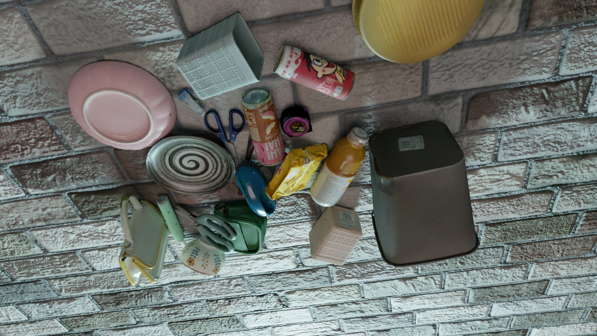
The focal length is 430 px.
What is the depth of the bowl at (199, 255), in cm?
103.8
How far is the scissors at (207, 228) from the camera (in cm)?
96.4
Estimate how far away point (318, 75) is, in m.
0.70
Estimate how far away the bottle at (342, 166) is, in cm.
87.2
